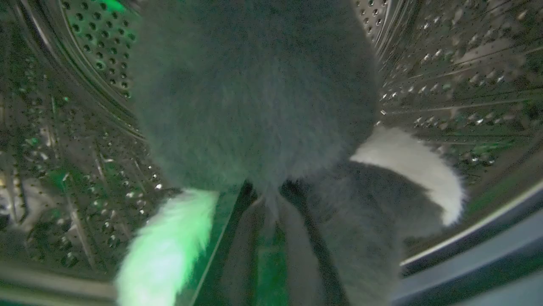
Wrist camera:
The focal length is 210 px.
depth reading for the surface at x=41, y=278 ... 12.5 cm
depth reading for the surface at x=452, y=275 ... 12.4 cm
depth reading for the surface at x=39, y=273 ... 12.6 cm
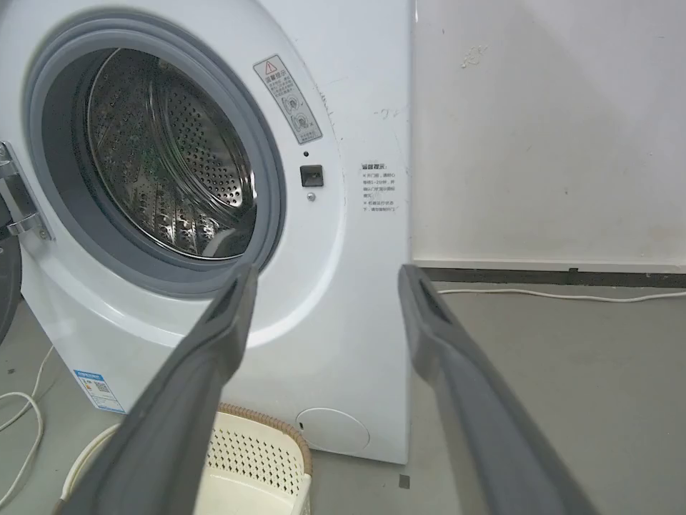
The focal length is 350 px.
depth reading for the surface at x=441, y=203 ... 95.7 cm
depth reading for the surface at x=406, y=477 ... 57.4 cm
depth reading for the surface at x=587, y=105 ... 81.4 cm
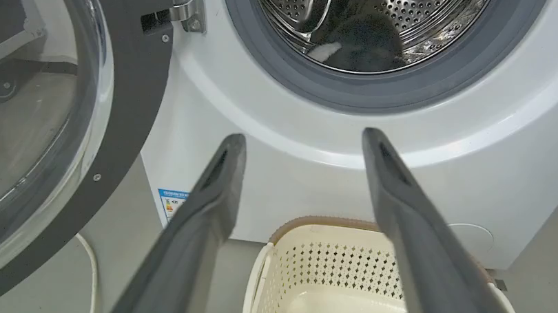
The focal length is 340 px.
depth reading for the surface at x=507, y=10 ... 36.6 cm
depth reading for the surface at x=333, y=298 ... 58.7 cm
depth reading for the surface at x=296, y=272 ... 57.1 cm
